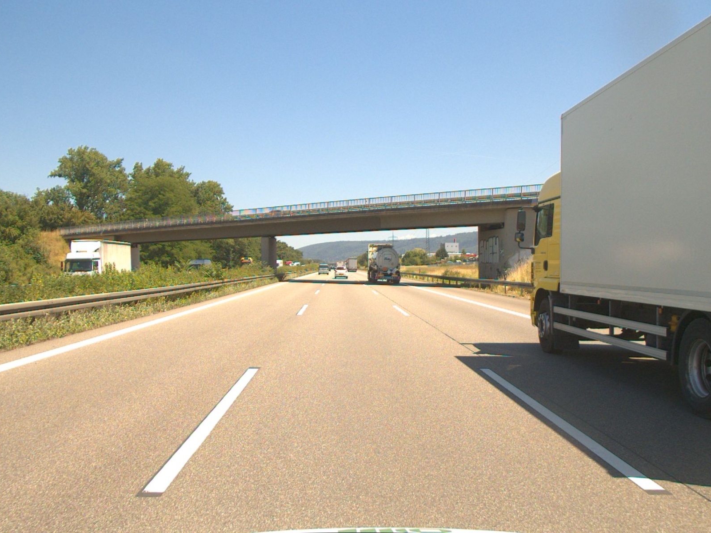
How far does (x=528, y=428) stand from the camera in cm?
692

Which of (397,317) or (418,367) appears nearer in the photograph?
(418,367)

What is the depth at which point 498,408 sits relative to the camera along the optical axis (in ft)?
25.8

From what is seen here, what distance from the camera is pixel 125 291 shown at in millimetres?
22466

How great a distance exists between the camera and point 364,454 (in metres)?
5.93

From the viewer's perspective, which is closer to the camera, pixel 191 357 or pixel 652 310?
pixel 652 310

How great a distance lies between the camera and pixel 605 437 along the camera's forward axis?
655cm

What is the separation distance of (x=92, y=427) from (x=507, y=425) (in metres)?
3.98

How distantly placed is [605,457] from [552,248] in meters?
7.65

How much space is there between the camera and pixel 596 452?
605cm

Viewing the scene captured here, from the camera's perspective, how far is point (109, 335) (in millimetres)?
15547

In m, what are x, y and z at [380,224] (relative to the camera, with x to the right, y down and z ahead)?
(2.31, -3.65, 65.85)

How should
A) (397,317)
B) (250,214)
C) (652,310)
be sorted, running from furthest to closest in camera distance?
(250,214) → (397,317) → (652,310)

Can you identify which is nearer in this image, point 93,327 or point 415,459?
point 415,459

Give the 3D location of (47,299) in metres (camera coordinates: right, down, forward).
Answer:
(-7.71, 0.78, 17.96)

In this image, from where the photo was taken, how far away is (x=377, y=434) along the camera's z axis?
21.5 feet

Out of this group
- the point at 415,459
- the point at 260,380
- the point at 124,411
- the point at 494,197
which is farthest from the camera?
the point at 494,197

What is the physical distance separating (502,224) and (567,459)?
2146 inches

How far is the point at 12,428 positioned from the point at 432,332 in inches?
445

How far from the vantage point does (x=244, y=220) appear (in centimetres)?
7508

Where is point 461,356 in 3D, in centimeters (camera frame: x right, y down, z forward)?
(184, 150, 1254)

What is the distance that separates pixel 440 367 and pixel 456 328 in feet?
23.6

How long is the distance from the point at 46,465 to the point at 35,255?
3199 inches
